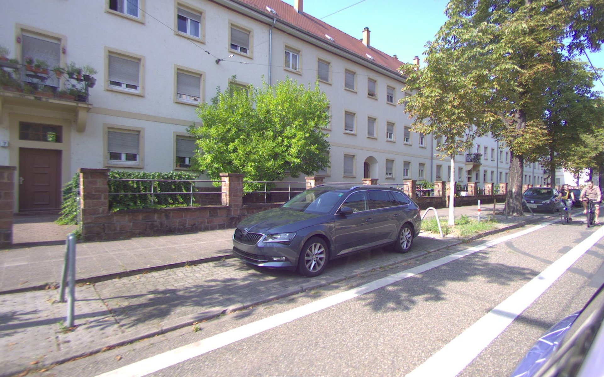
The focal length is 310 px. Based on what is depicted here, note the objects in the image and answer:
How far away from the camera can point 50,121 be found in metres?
11.3

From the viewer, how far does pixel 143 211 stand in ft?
25.5

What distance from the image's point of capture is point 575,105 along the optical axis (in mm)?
19742

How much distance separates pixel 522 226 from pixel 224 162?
12.2 metres

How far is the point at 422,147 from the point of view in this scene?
29.3 metres

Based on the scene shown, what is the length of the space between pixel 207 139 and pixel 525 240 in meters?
11.4

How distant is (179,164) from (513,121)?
1603cm

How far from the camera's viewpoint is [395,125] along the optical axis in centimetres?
2634

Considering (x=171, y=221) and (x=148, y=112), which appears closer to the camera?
(x=171, y=221)

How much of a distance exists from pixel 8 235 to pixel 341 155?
1774 centimetres

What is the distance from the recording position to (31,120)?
11.0m

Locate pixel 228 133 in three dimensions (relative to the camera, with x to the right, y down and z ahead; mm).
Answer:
(-2895, -2060, 12956)

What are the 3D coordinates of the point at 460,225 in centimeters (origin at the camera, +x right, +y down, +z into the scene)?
(541, 129, 1038)

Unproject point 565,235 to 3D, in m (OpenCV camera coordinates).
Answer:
(8.14, 1.47, 9.49)

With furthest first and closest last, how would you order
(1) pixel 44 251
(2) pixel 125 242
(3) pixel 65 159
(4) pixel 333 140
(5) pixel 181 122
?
1. (4) pixel 333 140
2. (5) pixel 181 122
3. (3) pixel 65 159
4. (2) pixel 125 242
5. (1) pixel 44 251

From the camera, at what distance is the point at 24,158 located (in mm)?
11037

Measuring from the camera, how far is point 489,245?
7966 millimetres

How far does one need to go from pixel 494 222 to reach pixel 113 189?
12.6 m

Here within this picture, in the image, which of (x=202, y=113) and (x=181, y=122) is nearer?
(x=202, y=113)

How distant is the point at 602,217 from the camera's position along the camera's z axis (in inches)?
573

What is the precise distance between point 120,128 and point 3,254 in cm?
823

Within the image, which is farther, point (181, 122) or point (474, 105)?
point (181, 122)

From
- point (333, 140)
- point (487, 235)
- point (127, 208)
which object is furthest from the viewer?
point (333, 140)
